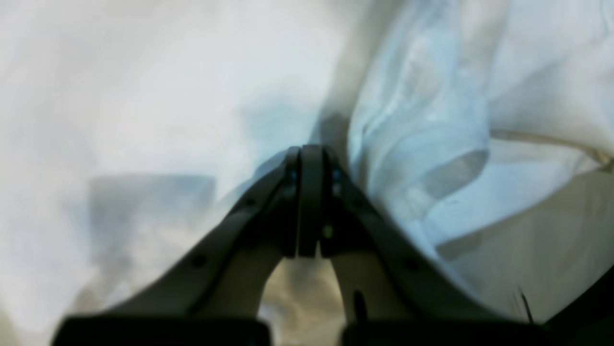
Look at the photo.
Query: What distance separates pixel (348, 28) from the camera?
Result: 11.7 cm.
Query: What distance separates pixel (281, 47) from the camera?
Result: 11.4 cm.
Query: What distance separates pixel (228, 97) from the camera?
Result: 11.4 cm.
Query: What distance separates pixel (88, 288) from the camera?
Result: 11.7 cm.
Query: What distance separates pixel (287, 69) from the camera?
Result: 11.6 cm.
